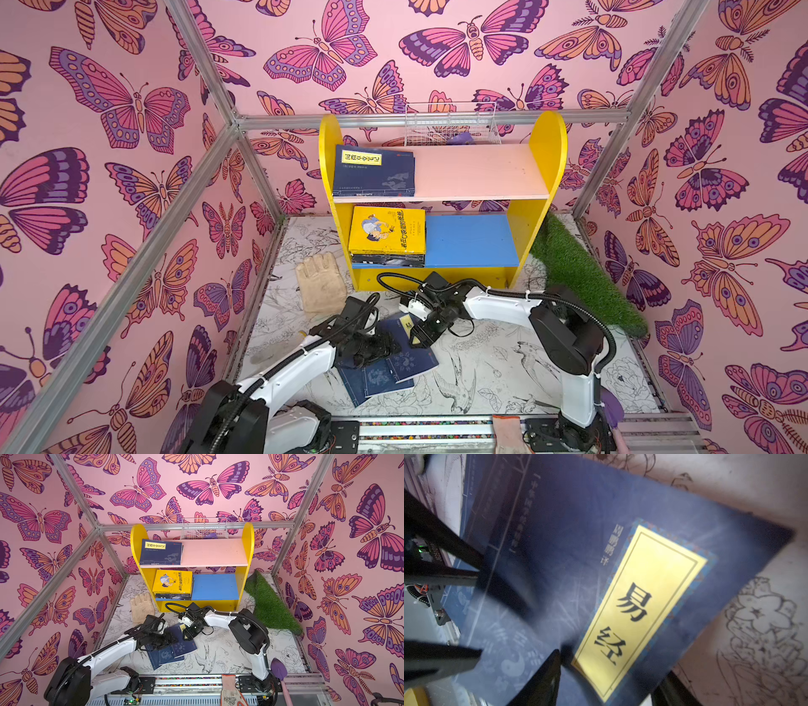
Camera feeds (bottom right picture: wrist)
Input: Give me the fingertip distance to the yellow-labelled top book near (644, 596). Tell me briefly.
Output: Estimated at 0.054 m.
